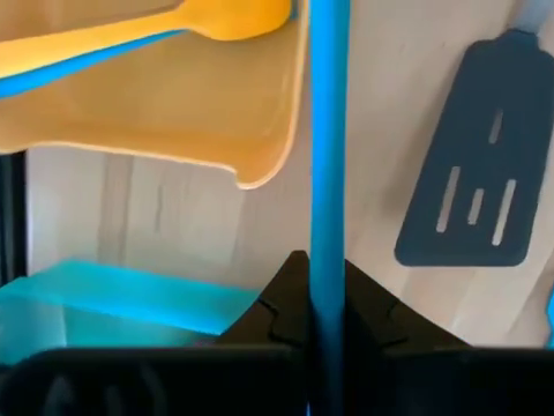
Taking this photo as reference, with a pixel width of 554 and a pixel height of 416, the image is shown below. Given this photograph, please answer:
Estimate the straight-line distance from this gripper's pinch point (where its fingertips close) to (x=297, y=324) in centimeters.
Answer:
4.4

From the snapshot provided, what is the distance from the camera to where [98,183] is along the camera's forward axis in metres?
0.31

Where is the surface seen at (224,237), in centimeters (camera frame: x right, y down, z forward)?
(-4.2, 2.4, 30.5)

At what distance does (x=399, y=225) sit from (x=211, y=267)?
0.508 ft

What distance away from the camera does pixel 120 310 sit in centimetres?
25.9

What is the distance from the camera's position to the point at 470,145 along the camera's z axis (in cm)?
23.5

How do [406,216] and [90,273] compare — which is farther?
[90,273]

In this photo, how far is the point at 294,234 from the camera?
0.967ft

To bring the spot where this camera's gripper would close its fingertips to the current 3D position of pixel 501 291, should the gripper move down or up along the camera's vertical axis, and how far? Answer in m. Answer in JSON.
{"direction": "down", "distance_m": 0.047}

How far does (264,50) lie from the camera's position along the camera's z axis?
0.842ft

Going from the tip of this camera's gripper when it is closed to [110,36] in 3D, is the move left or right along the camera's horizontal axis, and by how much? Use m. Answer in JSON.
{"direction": "left", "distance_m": 0.108}

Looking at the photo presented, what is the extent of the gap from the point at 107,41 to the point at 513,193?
0.26 meters

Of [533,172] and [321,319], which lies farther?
[533,172]

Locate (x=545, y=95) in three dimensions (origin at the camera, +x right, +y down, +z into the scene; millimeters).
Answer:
(167, -70, 228)

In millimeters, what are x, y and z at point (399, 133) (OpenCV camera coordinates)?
(86, -52, 261)

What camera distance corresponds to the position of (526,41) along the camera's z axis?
9.03 inches

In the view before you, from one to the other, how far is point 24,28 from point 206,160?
0.16 m

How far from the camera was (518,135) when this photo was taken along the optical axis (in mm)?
229

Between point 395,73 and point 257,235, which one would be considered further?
point 257,235

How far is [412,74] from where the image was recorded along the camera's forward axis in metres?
0.25

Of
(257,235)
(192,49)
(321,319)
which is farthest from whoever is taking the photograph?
(257,235)

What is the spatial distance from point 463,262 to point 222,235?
0.18 m

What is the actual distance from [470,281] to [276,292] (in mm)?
261

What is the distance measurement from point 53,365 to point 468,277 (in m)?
0.31

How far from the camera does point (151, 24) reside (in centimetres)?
21.9

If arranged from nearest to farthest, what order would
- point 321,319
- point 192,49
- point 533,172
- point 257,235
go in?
point 321,319 → point 533,172 → point 192,49 → point 257,235

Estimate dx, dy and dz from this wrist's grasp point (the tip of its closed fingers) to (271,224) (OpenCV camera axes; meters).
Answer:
(-0.016, -0.005, 0.186)
